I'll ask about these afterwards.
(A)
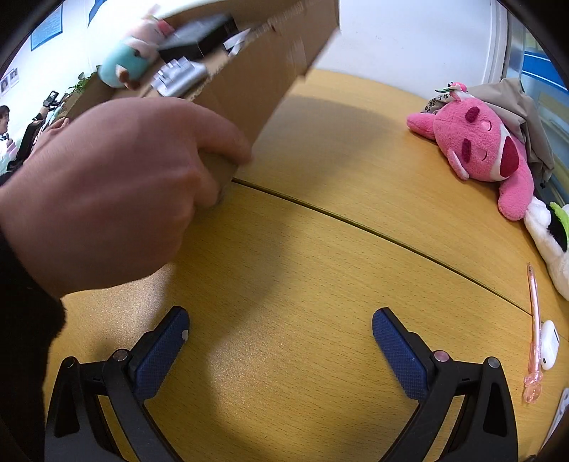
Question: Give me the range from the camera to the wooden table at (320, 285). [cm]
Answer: Roughly 12.0 centimetres.

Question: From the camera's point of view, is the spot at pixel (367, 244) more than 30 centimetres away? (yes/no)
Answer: No.

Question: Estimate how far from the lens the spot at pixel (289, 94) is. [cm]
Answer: Roughly 34.5 centimetres.

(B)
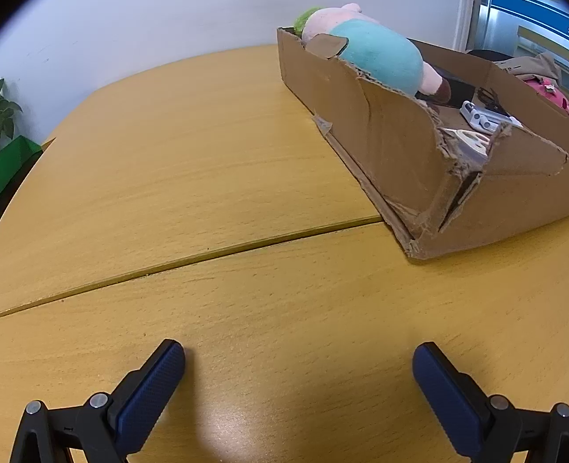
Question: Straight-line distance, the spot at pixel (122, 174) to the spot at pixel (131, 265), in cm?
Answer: Roughly 11.1 centimetres.

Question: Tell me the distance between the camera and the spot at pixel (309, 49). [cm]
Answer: Roughly 19.3 centimetres.

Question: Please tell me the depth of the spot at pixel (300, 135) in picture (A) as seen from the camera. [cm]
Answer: Roughly 22.9 centimetres.

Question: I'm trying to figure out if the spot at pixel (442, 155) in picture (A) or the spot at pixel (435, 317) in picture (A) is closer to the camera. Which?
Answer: The spot at pixel (435, 317) in picture (A).

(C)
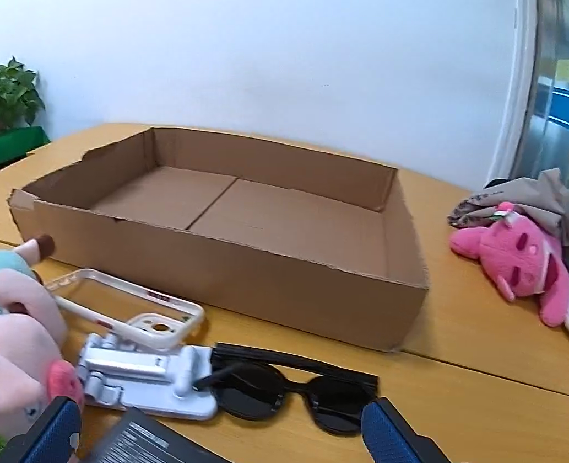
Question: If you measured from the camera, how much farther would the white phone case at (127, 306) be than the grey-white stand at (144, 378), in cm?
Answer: Roughly 8.1 centimetres.

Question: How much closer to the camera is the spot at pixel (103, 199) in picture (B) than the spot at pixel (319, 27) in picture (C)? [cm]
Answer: 66.0 centimetres.

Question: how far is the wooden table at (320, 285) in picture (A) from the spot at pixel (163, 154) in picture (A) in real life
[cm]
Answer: Roughly 10.1 centimetres.

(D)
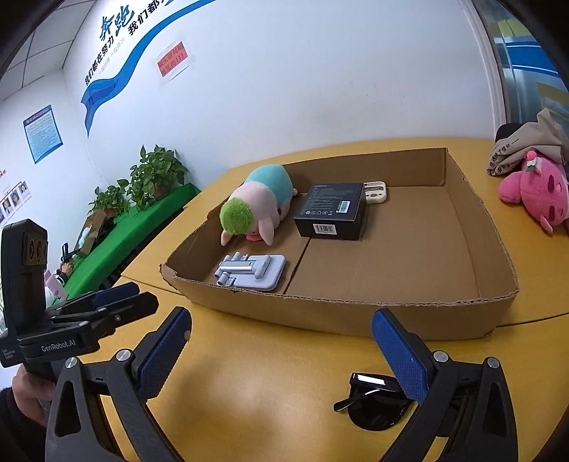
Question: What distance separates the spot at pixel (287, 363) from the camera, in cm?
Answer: Roughly 21.0 centimetres.

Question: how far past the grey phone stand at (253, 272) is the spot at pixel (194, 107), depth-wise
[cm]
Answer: Roughly 59.4 centimetres.

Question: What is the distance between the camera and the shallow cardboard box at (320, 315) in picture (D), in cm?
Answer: Roughly 18.5 centimetres.

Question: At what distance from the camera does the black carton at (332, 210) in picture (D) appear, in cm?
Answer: Roughly 32.0 centimetres.

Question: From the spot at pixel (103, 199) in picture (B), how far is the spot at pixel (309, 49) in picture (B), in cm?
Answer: Roughly 20.8 centimetres.

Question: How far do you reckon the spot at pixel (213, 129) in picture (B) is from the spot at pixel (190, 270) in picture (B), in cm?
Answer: Roughly 16.4 centimetres.

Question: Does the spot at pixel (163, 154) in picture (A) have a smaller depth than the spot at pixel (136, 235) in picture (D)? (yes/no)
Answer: Yes.

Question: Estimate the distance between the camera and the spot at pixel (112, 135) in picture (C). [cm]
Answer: Roughly 86.7 centimetres.

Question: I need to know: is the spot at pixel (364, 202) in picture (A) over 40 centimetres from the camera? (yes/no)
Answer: No.

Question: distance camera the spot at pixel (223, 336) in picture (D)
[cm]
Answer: Roughly 26.6 centimetres.

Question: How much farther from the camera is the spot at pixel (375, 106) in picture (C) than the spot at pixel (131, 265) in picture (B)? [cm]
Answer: 78.3 centimetres.

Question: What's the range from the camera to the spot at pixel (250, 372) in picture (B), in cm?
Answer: Roughly 10.0 centimetres.

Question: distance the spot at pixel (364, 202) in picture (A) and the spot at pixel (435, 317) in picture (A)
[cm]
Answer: Roughly 10.1 centimetres.

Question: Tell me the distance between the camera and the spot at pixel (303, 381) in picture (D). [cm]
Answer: Roughly 18.8 centimetres.

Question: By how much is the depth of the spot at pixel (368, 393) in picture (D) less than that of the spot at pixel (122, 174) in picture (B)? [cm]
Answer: 6.9 centimetres.

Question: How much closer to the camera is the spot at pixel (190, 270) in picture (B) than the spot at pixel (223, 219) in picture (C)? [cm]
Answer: 30.9 centimetres.

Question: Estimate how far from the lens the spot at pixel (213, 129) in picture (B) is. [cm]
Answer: Roughly 24.6 centimetres.

